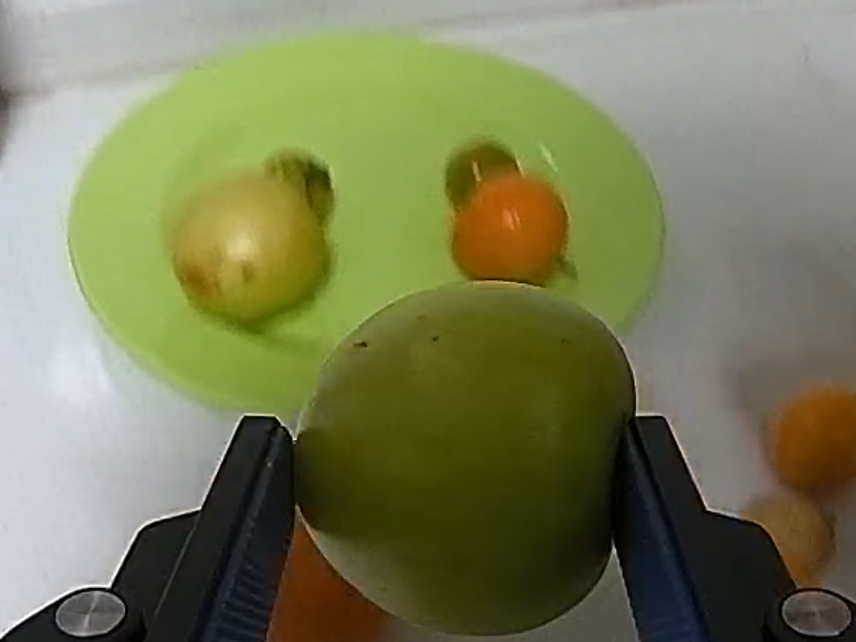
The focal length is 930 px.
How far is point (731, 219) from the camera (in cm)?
37.1
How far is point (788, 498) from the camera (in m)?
0.242
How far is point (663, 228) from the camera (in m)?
0.332
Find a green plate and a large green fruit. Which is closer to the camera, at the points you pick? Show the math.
Green plate: at (382, 109), depth ≈ 40.3 cm
Large green fruit: at (464, 421), depth ≈ 10.2 cm
Compare the depths: 10.2 < 40.3
Closer to the camera: large green fruit
